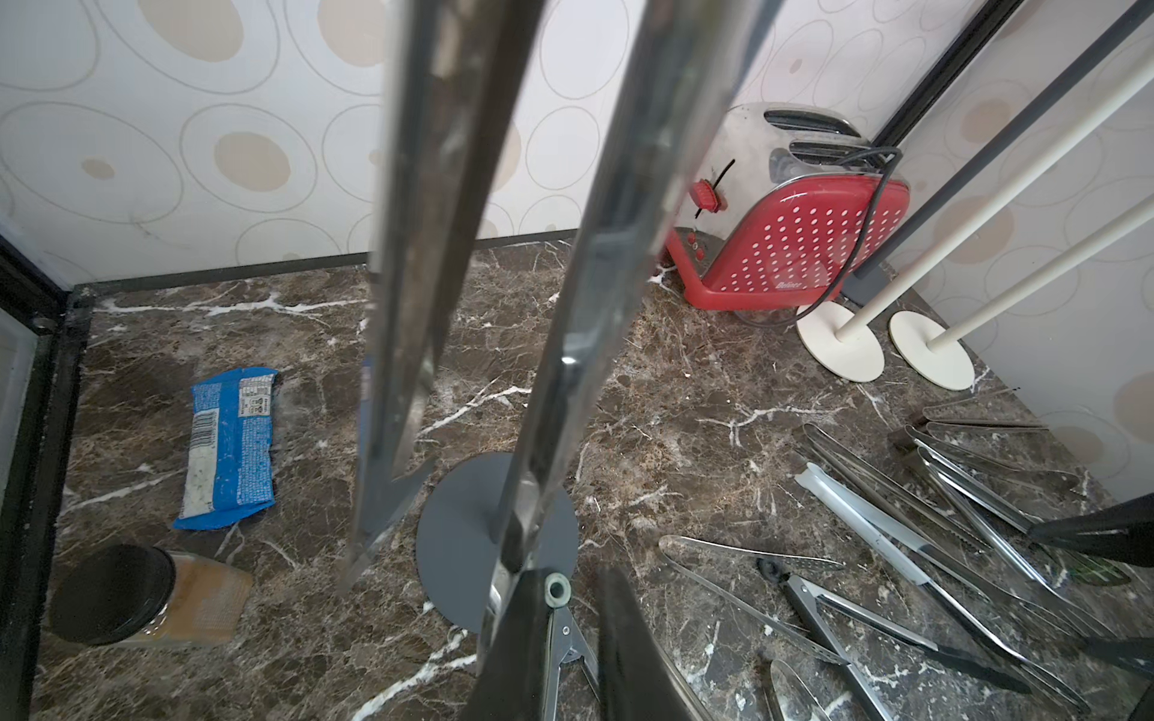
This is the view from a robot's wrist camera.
Operator: Figure out the length of the blue wrapper at (228, 446). [mm] Roughly is fine. Digits only.
Robot: 129
